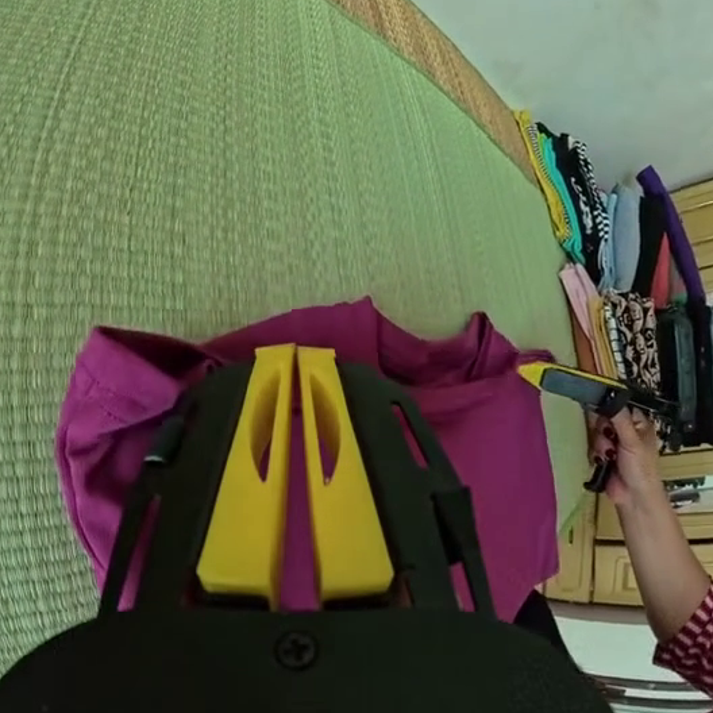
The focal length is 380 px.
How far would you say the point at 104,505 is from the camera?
0.12 m

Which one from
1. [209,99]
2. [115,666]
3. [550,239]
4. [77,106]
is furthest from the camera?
[550,239]

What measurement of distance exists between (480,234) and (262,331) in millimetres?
436

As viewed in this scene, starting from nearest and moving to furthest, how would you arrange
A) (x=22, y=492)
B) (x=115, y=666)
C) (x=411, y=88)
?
(x=115, y=666)
(x=22, y=492)
(x=411, y=88)

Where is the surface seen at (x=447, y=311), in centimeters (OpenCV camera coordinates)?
(10.2, -5.0, 41.7)

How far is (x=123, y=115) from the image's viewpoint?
0.19 m

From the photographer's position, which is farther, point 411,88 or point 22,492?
point 411,88

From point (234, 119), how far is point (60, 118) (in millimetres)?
134

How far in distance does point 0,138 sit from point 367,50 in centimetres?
48.8

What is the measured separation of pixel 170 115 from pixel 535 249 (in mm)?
779

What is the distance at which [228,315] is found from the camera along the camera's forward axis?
0.22 meters

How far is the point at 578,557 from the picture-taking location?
5.348 feet

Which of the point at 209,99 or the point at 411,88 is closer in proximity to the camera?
the point at 209,99

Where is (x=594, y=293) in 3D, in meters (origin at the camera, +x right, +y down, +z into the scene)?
(0.635, -0.164, 0.902)

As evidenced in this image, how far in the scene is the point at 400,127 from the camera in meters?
0.44

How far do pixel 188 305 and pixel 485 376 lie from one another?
328mm

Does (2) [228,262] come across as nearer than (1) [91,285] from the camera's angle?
No

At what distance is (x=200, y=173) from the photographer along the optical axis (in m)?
0.22

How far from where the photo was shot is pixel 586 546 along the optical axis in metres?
1.61

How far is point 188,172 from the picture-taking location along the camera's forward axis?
0.712ft

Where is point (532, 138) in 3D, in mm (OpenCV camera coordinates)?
(562, -660, 1004)

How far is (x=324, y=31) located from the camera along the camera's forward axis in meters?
0.37

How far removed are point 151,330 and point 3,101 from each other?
17.6 cm
